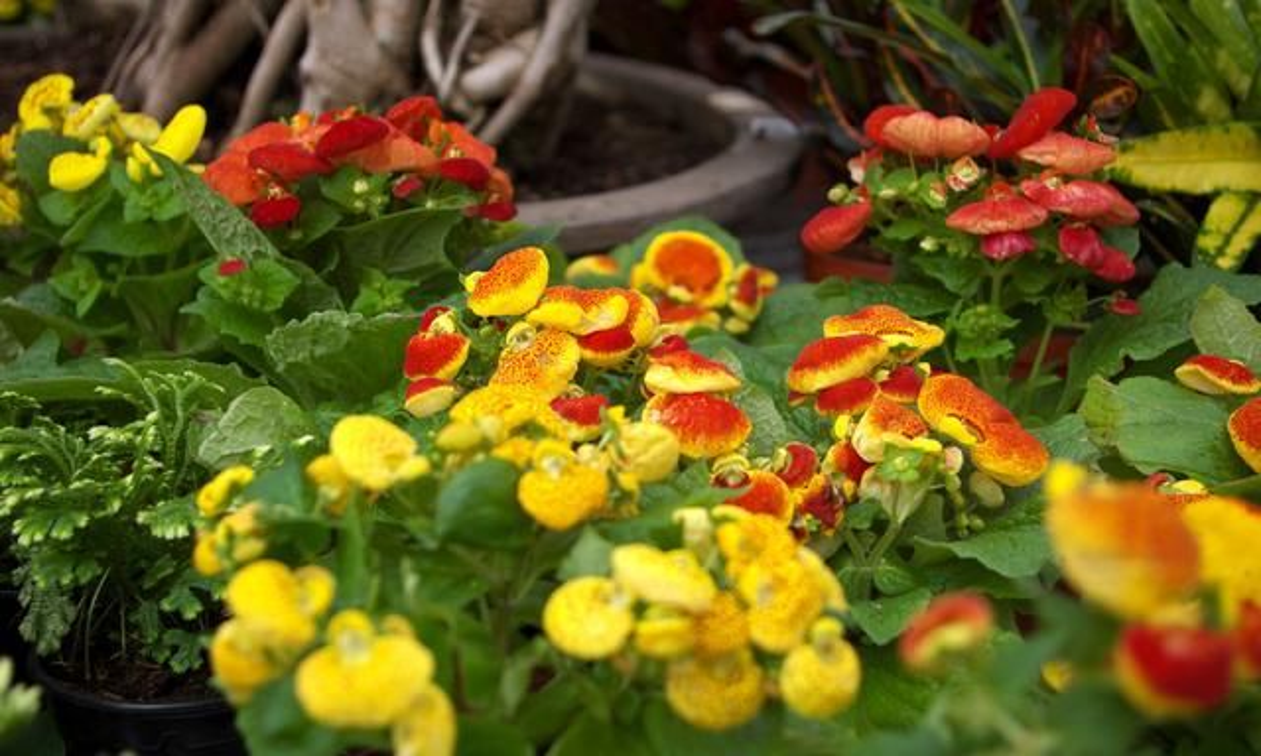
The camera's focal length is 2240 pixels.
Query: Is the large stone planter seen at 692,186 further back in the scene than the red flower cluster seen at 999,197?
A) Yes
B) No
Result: A
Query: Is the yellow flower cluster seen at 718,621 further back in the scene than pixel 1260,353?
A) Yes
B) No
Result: B
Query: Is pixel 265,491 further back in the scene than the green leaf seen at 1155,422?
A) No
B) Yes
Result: A
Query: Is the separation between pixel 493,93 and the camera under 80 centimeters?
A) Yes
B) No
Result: B
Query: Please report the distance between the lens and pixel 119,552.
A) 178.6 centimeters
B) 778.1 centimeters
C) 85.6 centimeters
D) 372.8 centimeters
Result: C
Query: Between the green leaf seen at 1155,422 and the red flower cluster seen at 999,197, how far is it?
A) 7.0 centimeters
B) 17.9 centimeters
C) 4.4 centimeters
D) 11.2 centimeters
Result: D
